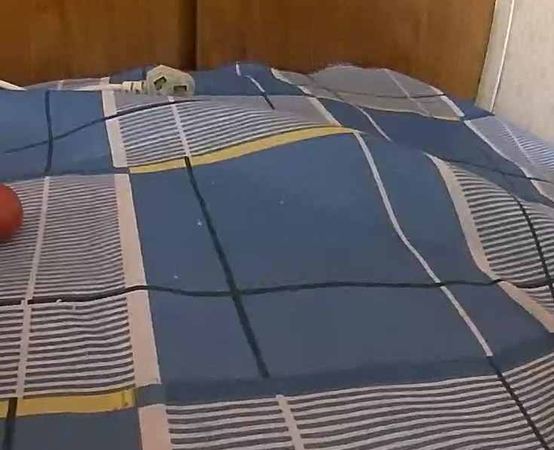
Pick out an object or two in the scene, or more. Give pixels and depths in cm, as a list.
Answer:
- plug (165, 83): 33.4 cm

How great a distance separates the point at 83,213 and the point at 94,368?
97 millimetres

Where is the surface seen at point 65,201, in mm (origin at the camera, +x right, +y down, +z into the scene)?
(-101, -15, 212)

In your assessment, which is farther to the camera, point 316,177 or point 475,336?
point 316,177

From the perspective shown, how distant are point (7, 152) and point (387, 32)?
434mm

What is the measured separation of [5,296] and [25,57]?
344 mm

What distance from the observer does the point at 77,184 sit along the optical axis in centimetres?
22.7

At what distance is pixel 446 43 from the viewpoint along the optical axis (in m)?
0.541

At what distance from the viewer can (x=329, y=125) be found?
0.881ft

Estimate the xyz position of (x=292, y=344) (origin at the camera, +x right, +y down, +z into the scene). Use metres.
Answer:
(0.006, 0.039, 0.153)

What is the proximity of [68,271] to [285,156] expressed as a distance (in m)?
0.133

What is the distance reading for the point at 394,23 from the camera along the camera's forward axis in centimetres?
50.7

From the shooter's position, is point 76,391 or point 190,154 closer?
point 76,391

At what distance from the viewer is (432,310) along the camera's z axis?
0.185 metres

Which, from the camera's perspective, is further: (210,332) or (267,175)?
(267,175)

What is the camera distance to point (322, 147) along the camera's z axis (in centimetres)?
25.5

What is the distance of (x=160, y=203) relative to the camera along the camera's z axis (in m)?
0.219

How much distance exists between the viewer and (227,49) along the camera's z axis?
1.537 ft
